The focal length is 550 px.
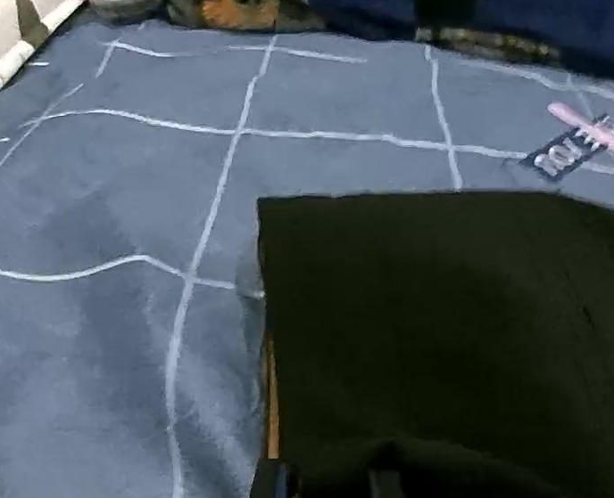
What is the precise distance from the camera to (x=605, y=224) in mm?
199

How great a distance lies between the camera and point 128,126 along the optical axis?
0.310 meters

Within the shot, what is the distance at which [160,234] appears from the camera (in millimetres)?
242

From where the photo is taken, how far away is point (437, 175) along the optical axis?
0.954 feet

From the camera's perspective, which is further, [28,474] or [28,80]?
[28,80]

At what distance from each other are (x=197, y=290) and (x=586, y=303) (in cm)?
14.7

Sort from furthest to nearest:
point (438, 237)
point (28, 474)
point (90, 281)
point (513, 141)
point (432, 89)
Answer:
point (432, 89) > point (513, 141) > point (90, 281) > point (438, 237) > point (28, 474)

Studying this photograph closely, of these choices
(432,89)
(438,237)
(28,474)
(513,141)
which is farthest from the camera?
(432,89)

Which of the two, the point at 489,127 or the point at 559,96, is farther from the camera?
the point at 559,96

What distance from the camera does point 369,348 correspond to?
157 mm

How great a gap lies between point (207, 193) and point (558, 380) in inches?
7.21

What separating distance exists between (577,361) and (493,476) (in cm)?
5.8

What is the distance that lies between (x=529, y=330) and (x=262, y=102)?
234 mm

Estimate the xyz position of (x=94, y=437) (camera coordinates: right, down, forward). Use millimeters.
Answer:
(-73, 62, 168)

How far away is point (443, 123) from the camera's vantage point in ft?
1.096

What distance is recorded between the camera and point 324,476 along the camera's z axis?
0.110 meters

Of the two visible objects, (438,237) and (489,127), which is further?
(489,127)

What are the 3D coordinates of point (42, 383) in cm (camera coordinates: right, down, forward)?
(-9.8, 4.7, 18.1)

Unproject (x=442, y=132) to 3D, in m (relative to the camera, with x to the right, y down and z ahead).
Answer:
(0.081, -0.073, 0.325)

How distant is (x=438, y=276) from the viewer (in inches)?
6.90

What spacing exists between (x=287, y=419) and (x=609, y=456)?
91 mm

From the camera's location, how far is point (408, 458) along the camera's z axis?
112mm

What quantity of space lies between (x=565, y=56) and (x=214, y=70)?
11.47 inches
